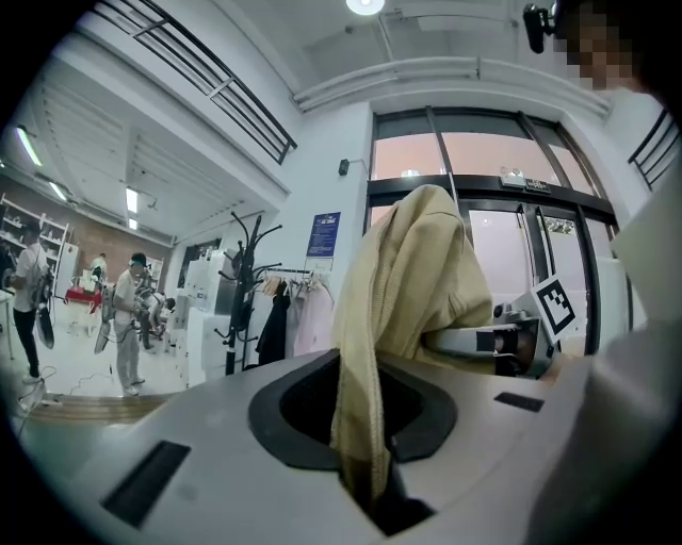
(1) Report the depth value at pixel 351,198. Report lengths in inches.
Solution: About 58 inches.
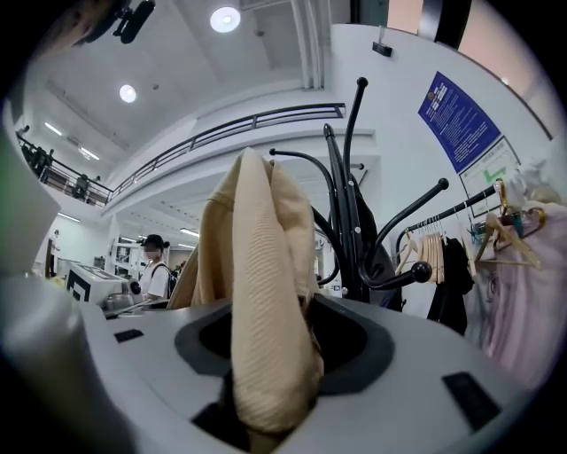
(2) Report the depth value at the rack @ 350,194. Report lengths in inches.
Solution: About 9 inches.
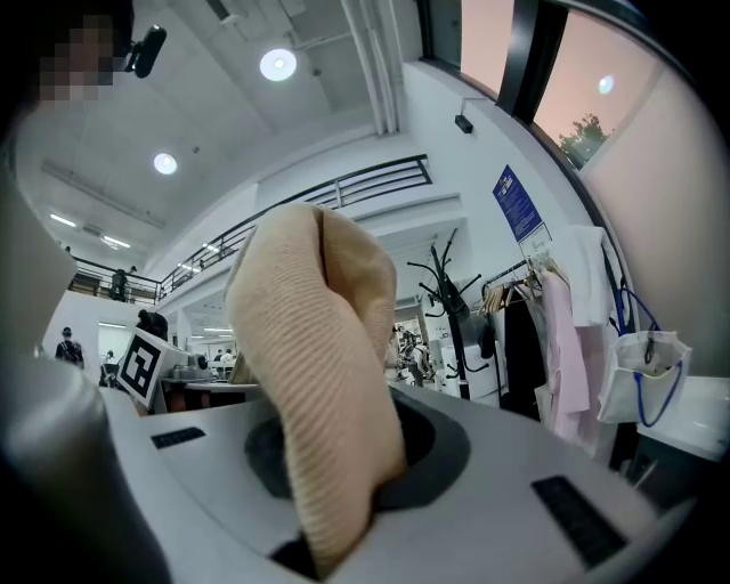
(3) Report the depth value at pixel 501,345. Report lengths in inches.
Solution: About 54 inches.
